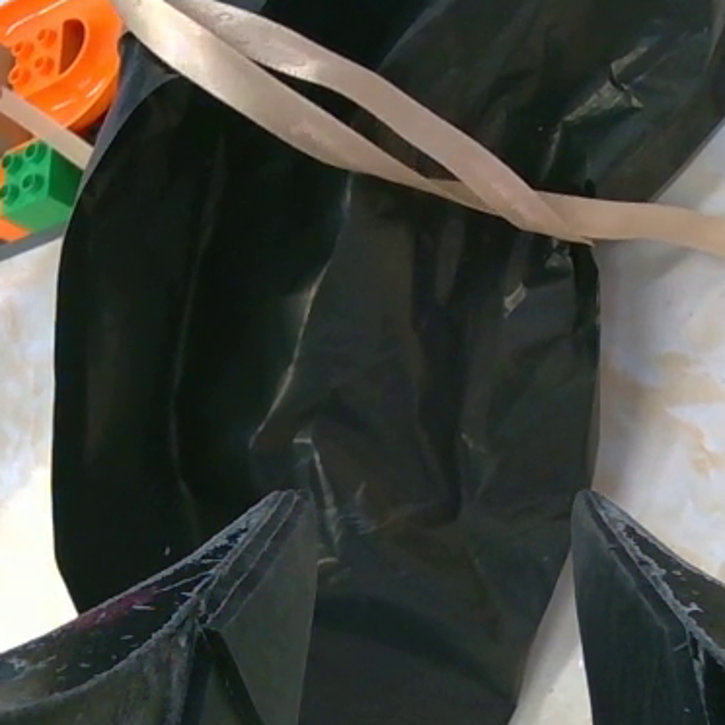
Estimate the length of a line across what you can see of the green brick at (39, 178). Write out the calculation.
Actual size ~ 4.4 cm
Edges: (36, 235), (42, 141)
Size in pixels = sqrt((42 - 36)**2 + (235 - 141)**2) = 94 px
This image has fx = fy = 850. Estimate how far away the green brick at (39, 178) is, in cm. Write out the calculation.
Distance = focal length * actual size / size in pixels = 850 * 4.4 / 94 = 39.8 cm
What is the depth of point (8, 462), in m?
0.380
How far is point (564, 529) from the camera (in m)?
0.236
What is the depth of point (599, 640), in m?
0.124
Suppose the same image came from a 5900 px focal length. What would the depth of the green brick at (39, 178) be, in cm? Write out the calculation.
Distance = focal length * actual size / size in pixels = 5900 * 4.4 / 94 = 276.2 cm
